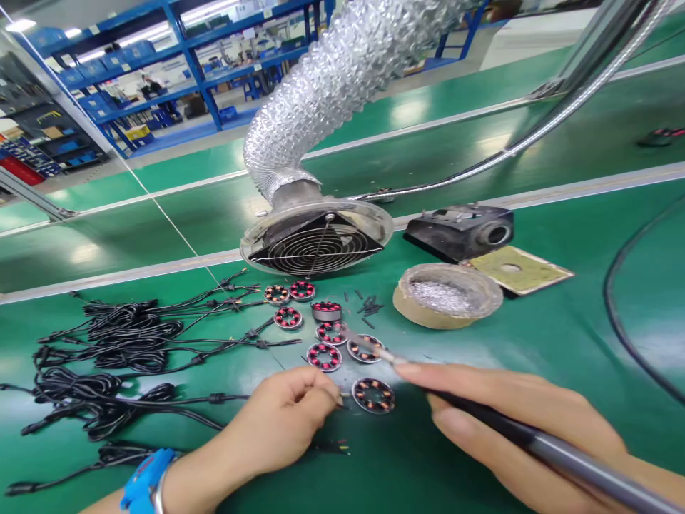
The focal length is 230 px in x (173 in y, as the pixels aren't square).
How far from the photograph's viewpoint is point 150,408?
193mm

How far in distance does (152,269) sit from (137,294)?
7.1 centimetres

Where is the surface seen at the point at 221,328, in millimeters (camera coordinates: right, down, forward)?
(-164, 135, 283)

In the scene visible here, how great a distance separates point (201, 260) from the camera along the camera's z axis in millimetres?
380

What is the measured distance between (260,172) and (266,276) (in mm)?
211

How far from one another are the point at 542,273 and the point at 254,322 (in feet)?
1.15

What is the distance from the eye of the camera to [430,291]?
345mm

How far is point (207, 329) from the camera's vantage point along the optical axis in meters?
0.28

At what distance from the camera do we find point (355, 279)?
1.185 feet

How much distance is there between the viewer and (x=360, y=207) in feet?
0.80

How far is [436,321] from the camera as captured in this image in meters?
0.30

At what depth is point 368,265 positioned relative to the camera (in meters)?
0.38

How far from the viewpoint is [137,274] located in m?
0.34

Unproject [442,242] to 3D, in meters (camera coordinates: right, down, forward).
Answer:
(0.134, -0.029, 0.420)

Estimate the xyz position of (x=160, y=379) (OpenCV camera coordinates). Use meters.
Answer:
(-0.243, 0.232, 0.247)
